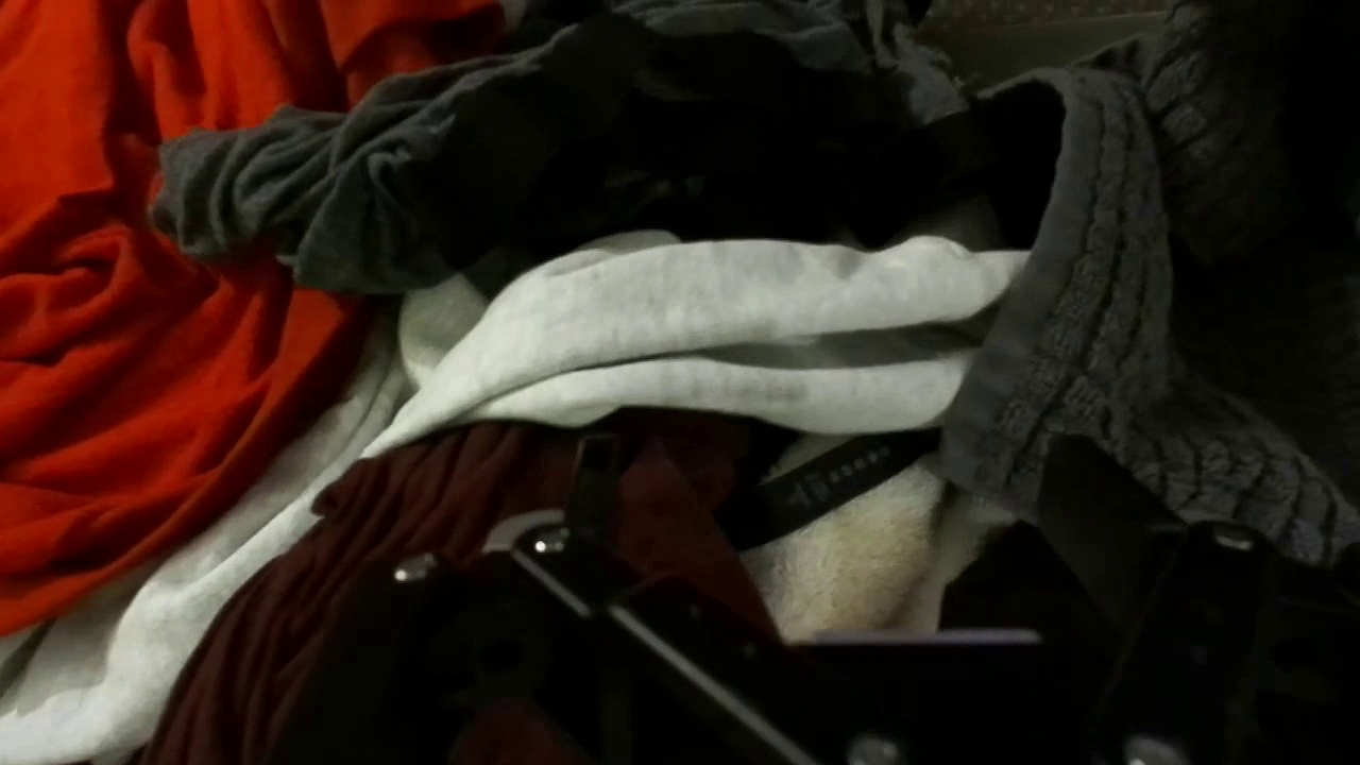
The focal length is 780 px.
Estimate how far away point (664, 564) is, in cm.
19.5
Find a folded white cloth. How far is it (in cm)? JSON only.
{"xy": [745, 298], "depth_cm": 21.3}
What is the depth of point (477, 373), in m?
0.209
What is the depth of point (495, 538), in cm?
18.4
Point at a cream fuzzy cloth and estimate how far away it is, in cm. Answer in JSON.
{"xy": [851, 563], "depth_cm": 22.4}
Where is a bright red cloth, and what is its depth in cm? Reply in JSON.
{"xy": [160, 372], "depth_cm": 32.1}
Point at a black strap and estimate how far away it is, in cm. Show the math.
Pixel: (822, 489)
Opposite edges: (818, 455), (842, 503)
Size in pixels = √((842 − 818)² + (503 − 455)²) = 54 px
Physical size ≈ 1.6 cm
Distance from the camera = focal length × physical size / size in pixels = 780 × 1.6 / 54 = 23.1 cm
